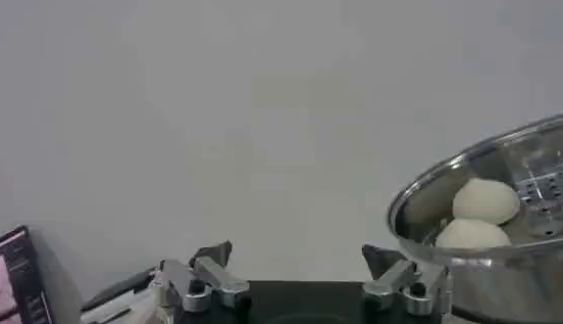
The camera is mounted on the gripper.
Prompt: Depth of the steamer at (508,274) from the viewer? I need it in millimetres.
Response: around 242 mm

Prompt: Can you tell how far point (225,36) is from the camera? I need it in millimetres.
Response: around 639 mm

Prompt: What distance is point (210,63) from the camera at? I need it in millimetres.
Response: around 650 mm

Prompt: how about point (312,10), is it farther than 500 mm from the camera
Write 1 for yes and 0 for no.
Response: 1

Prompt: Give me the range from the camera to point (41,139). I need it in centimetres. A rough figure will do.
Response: around 69 cm

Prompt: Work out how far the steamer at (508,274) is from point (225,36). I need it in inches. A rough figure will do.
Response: around 23 in

